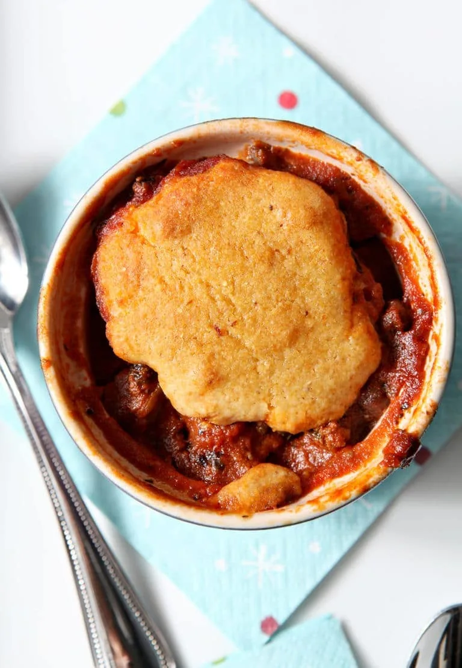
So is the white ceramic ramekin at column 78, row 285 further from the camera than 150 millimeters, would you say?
Yes

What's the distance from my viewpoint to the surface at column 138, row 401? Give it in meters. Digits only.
0.256

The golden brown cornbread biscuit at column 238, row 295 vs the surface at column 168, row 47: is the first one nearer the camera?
Yes

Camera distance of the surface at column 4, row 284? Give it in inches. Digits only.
11.9

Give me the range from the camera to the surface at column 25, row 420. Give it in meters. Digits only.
0.296

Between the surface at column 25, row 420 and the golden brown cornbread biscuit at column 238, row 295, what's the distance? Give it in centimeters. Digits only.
8.5

